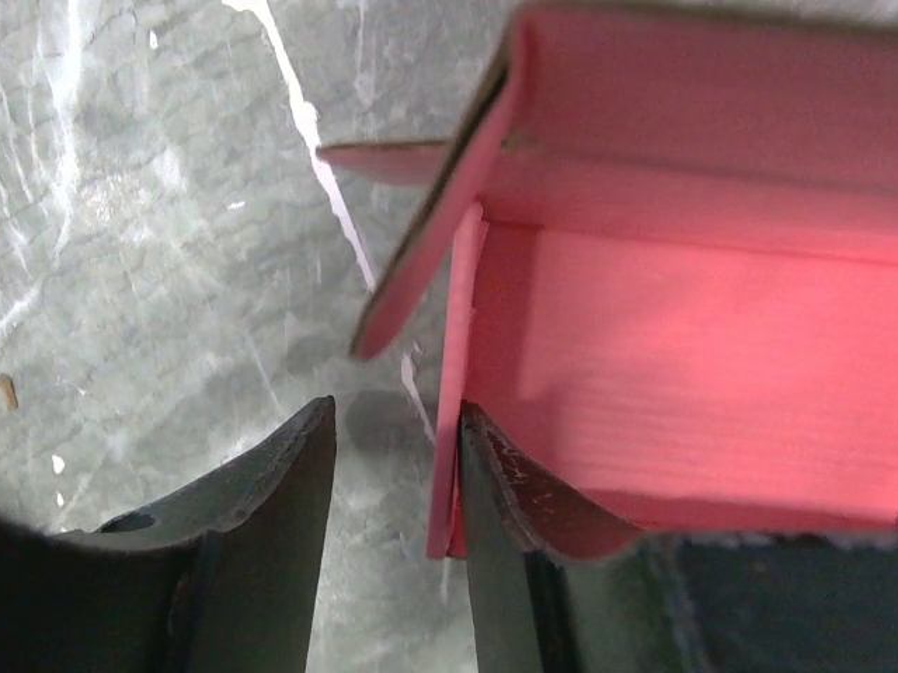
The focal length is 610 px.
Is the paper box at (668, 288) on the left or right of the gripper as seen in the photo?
right
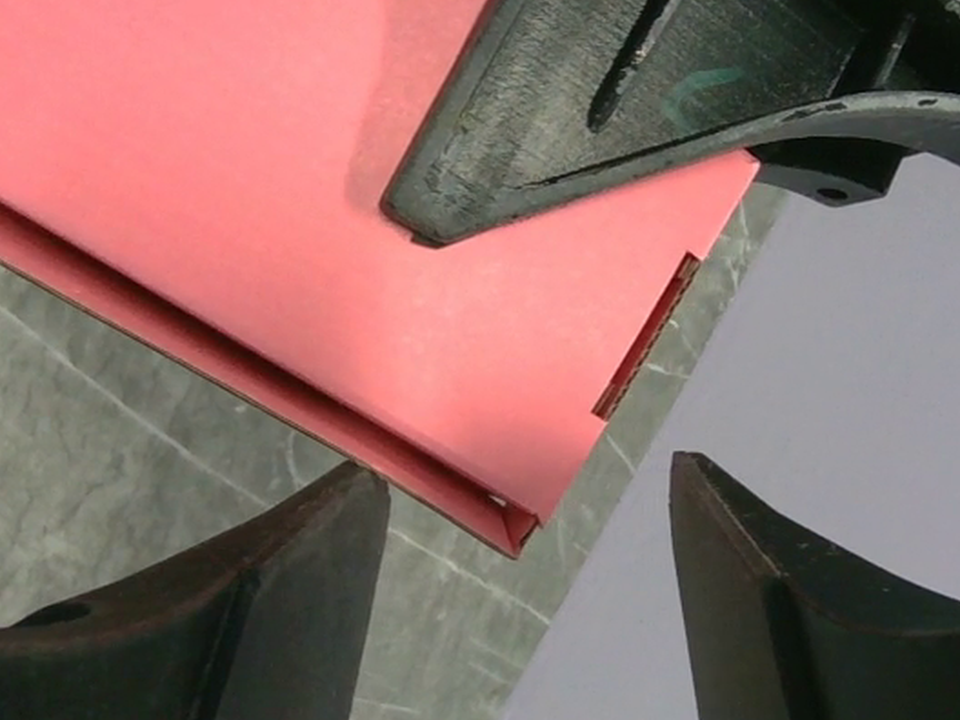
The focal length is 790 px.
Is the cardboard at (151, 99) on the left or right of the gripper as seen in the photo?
left
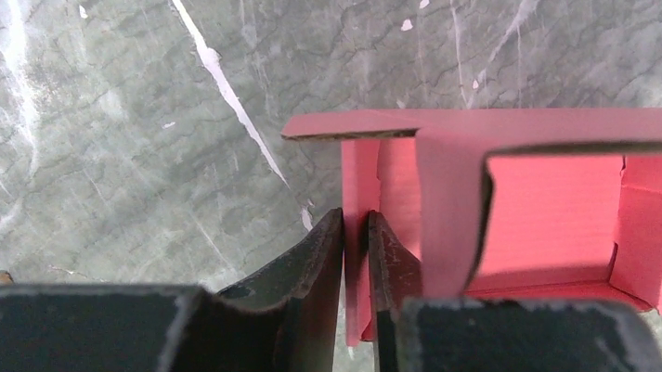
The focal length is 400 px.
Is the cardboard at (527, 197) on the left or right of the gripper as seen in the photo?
right
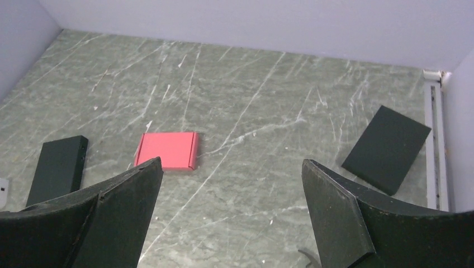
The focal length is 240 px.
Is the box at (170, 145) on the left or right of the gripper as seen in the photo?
left
